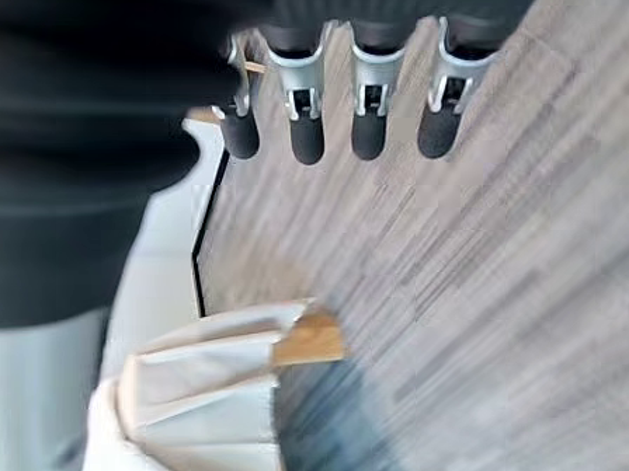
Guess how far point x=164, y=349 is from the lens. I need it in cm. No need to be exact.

106 cm

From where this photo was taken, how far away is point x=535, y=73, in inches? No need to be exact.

30 in

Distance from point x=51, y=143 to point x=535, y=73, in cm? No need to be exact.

85 cm

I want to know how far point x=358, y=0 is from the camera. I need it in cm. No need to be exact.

13 cm

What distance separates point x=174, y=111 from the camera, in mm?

79 mm

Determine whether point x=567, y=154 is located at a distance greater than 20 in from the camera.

yes

